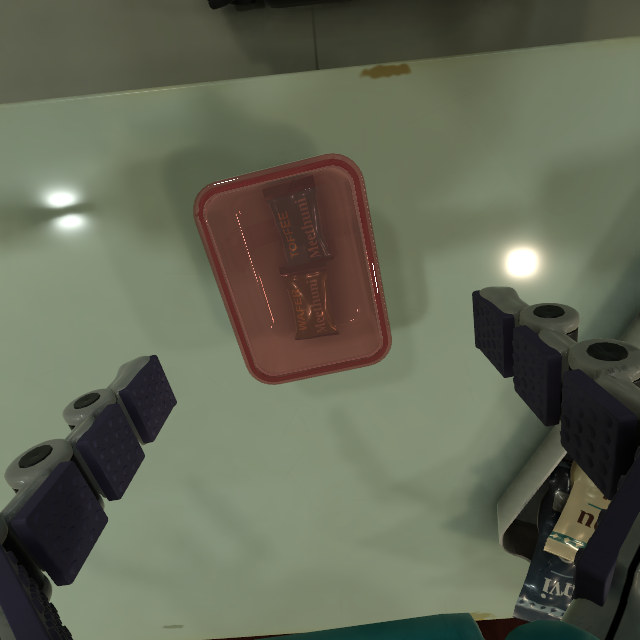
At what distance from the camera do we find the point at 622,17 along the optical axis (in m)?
0.566

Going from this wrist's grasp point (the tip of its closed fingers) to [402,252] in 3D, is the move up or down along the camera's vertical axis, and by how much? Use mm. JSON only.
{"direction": "up", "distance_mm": 57}

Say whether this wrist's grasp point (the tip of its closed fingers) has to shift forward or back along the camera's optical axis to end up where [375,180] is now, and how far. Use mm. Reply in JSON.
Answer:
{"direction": "forward", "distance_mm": 103}

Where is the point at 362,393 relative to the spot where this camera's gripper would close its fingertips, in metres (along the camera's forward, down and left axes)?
(0.168, 0.047, -0.035)

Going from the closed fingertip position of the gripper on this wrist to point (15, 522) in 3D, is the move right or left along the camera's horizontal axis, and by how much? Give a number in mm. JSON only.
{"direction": "left", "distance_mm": 63}

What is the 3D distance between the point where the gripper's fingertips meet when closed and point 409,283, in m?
0.150

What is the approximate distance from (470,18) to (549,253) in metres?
0.482

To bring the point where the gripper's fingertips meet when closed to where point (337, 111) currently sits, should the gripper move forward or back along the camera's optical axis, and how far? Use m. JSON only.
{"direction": "forward", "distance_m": 0.087}

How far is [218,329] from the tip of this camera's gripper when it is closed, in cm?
16.1

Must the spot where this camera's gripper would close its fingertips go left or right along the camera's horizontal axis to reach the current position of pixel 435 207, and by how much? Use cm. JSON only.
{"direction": "right", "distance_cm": 7.7}

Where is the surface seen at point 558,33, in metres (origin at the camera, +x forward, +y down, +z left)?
(0.572, -0.411, -0.342)

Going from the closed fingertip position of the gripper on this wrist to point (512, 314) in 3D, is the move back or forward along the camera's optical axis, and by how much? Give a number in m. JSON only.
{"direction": "back", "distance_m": 0.030}

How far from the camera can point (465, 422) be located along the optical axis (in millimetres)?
330

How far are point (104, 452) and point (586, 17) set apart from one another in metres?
0.784

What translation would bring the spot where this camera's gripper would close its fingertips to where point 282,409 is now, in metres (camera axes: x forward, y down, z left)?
(0.173, 0.061, 0.029)

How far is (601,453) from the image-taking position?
0.081 metres

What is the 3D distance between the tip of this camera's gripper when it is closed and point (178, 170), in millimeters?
167

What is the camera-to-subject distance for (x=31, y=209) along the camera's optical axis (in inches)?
10.09

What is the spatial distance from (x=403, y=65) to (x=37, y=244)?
0.257 meters

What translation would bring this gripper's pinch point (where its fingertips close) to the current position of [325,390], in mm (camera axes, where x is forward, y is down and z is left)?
(166, 45, -6)
